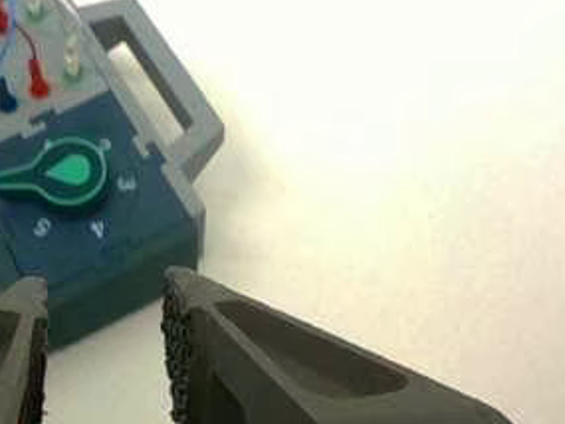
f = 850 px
The z-distance from the camera to the spot at pixel (137, 147) is 20.0 in.
The estimated depth of the spot at pixel (211, 2) from the camera is 25.9 in.
The estimated depth of the spot at pixel (409, 106) from the camera is 24.8 in.
Measured point to point, the spot at pixel (395, 78) and the spot at pixel (211, 2) are 5.9 in apart.
